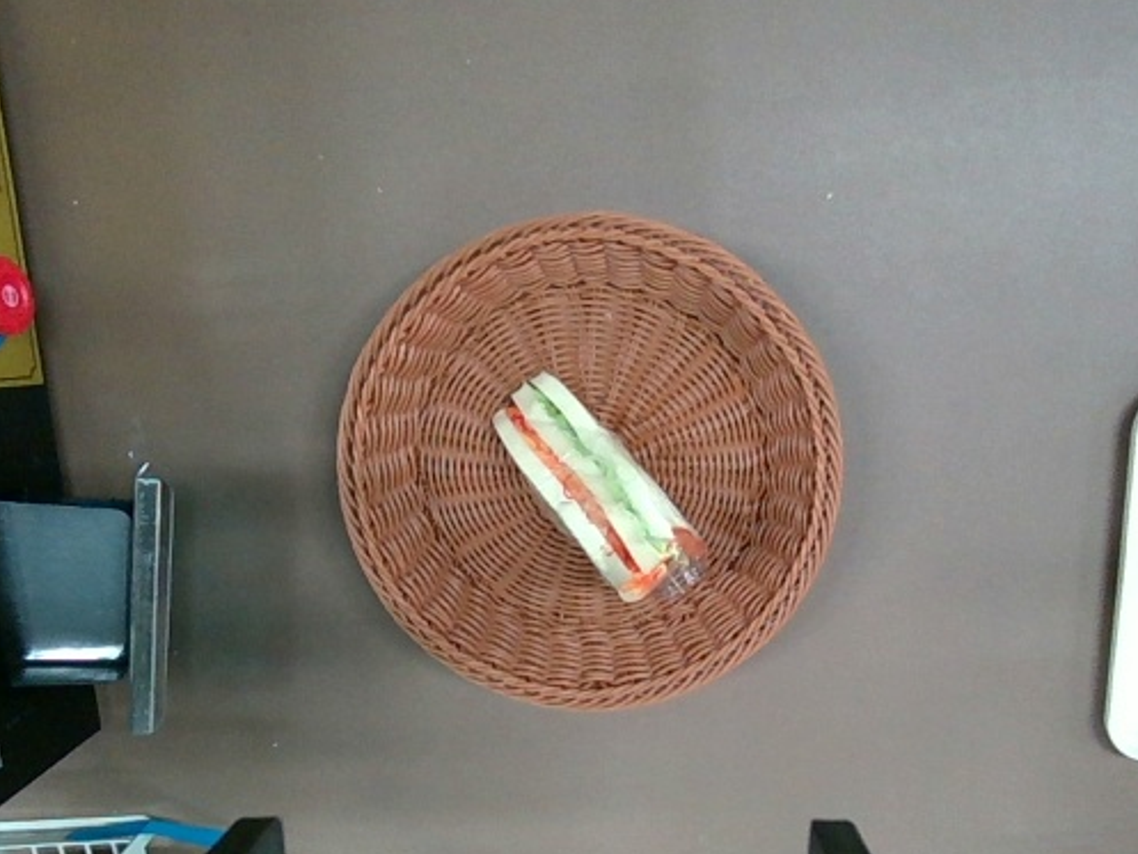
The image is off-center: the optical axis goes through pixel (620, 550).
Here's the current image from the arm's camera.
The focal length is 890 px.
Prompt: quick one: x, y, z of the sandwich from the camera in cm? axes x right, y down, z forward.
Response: (-1.1, -3.3, 48.5)

